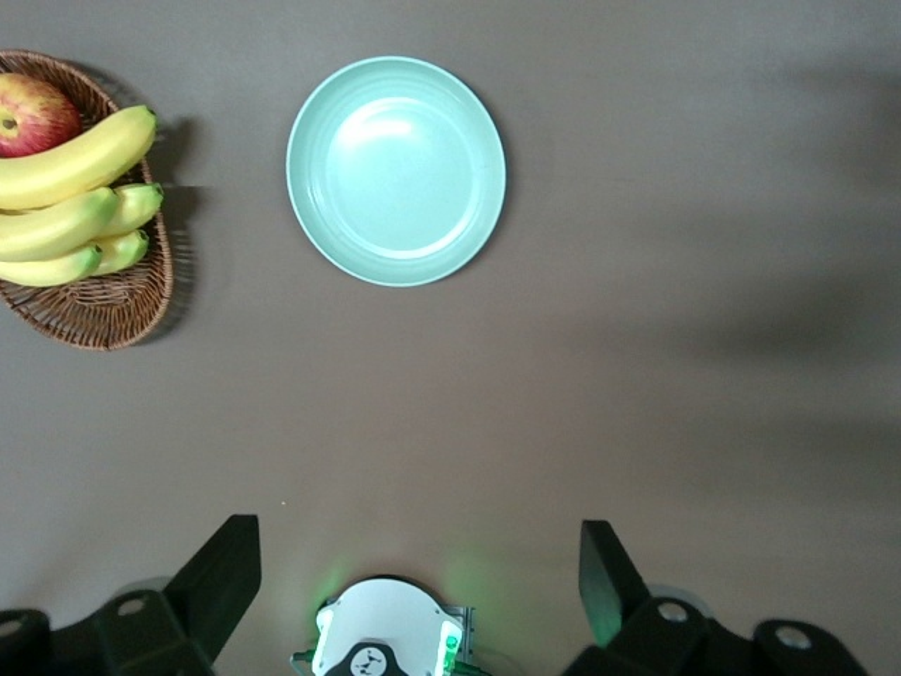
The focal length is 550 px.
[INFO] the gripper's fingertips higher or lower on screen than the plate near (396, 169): Lower
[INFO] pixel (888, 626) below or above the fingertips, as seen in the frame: Below
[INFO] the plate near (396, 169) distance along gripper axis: 36 centimeters
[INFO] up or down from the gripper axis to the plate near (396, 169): Up
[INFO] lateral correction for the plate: Left
